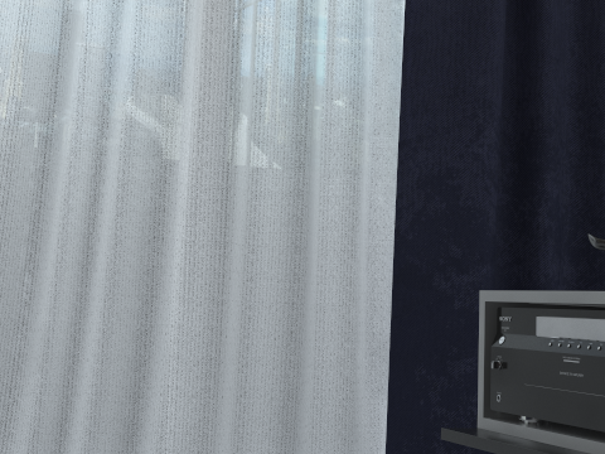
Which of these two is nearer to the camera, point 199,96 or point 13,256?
point 13,256

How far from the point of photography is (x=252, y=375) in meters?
2.27

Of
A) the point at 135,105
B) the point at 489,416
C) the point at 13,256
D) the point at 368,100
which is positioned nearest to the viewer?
the point at 489,416

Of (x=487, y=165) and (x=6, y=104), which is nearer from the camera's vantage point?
(x=6, y=104)

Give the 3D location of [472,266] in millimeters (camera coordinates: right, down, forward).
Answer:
(360, 83, 2388)

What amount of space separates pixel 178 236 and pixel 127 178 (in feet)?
0.50

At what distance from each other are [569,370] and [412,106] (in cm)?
111

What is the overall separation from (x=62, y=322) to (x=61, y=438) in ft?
0.69

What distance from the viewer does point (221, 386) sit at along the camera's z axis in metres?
2.20

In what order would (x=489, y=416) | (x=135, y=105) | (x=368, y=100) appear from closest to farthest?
(x=489, y=416)
(x=135, y=105)
(x=368, y=100)

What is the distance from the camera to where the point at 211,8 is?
2.27m

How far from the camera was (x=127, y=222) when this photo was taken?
7.17 feet

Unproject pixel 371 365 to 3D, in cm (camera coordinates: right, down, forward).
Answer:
(14, 29, 238)

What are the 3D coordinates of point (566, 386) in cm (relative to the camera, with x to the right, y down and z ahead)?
(32, 19, 138)

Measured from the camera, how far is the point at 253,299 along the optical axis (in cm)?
228

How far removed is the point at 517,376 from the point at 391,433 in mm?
916

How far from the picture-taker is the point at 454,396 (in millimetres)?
2371

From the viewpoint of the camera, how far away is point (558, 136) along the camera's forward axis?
251 cm

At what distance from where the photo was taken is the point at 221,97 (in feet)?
7.36

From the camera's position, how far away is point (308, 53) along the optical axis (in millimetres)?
2273

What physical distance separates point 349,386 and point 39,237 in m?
0.71

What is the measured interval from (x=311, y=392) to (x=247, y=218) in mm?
378

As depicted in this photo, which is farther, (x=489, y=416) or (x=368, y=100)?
(x=368, y=100)
